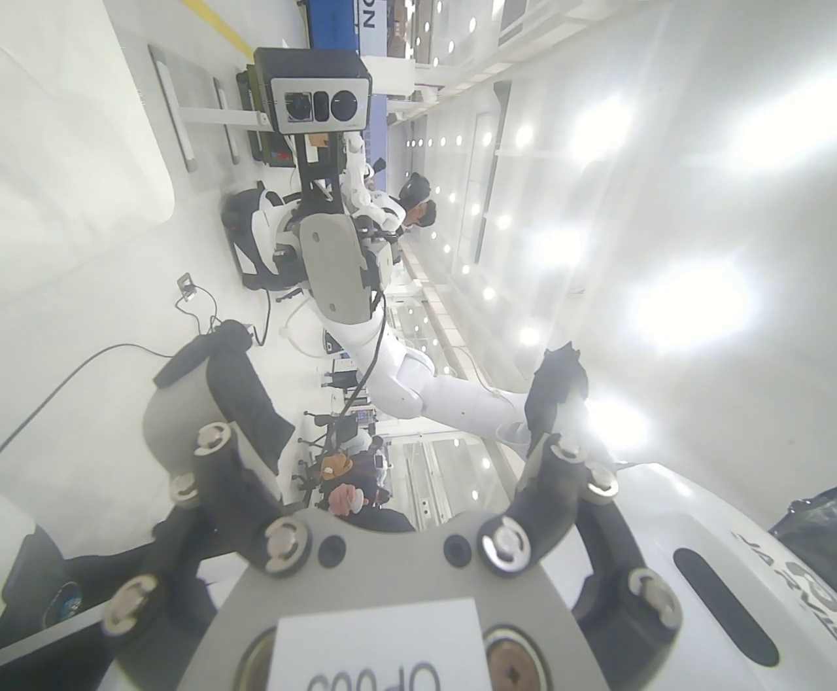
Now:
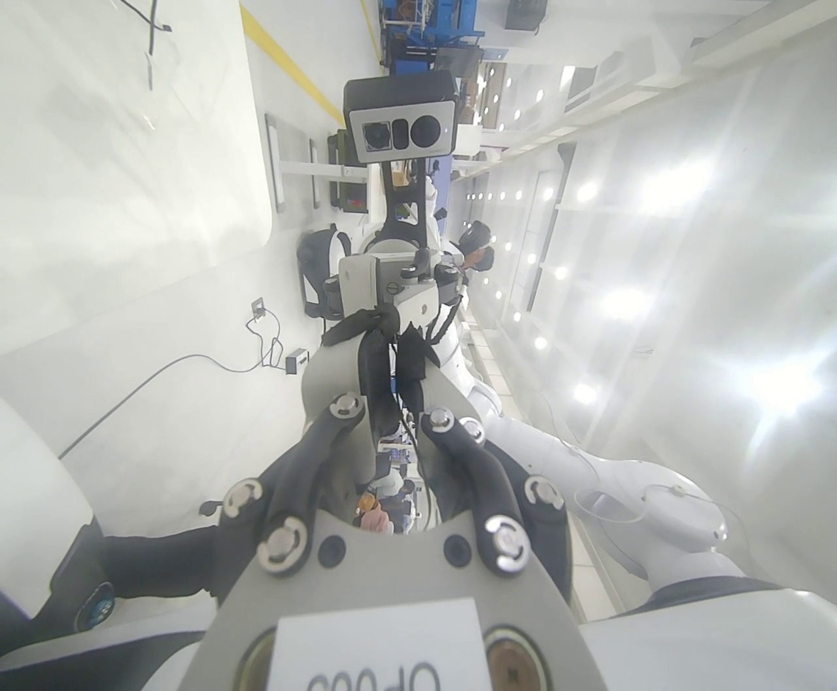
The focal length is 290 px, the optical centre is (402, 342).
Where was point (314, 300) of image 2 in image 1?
[251, 270]
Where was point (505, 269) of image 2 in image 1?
[451, 222]
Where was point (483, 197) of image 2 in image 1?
[423, 144]
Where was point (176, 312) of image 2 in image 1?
[85, 299]
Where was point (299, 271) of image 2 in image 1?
[228, 240]
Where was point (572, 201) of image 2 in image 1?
[510, 147]
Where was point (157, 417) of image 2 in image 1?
[91, 417]
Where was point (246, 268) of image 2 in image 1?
[163, 241]
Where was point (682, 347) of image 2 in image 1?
[607, 285]
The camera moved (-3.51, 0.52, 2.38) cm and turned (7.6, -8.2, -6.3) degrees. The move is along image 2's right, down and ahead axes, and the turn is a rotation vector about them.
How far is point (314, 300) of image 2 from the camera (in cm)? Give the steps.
In image 1: (251, 270)
Lens distortion: small
With the camera's turn undone = (251, 270) rotated by (-7.6, 8.2, 6.3) degrees = (309, 300)
Parallax in x = 309 - 314 = -5 px, too small to triangulate
Estimated depth ≈ 248.0 cm
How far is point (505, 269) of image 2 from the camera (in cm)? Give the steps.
In image 1: (451, 222)
Lens distortion: small
With the camera's turn undone = (451, 222) rotated by (-7.6, 8.2, 6.3) degrees = (503, 270)
Parallax in x = 503 - 505 = -2 px, too small to triangulate
Estimated depth ≈ 723.8 cm
